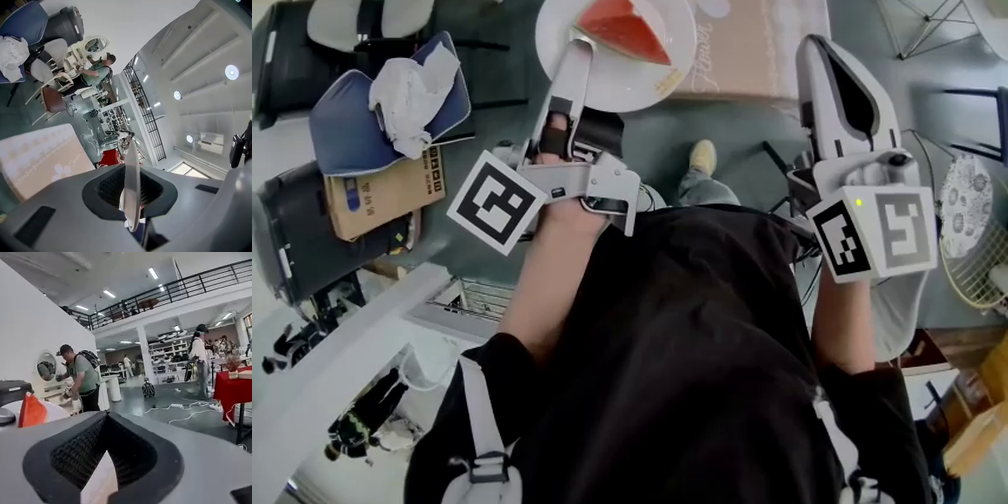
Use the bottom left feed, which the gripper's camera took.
In the actual world, the watermelon near column 32, row 410 is how far from the spot at pixel column 207, row 296?
A) 16.3 ft B) 8.0 ft

A

In the actual world, the spot at pixel column 195, row 337 is how far from the spot at pixel column 5, row 285?
A) 19.1 ft B) 8.8 ft C) 13.0 ft

C

In the actual world, the spot at pixel column 48, row 317 is how far from the spot at pixel column 6, row 336?
A) 3.5 ft B) 1.8 ft

A

In the actual world, the spot at pixel column 192, row 254 is how far from the spot at pixel column 154, row 270?
A) 11.0 ft B) 7.1 ft

B

Which of these is closer to the viewer: the watermelon near column 32, row 410 or the spot at pixel column 6, row 336?
A) the spot at pixel column 6, row 336 B) the watermelon near column 32, row 410

B

How far does the camera sit from the spot at pixel column 5, row 285?
A) 4.5 ft B) 8.0 ft C) 14.3 ft D) 2.5 ft

A

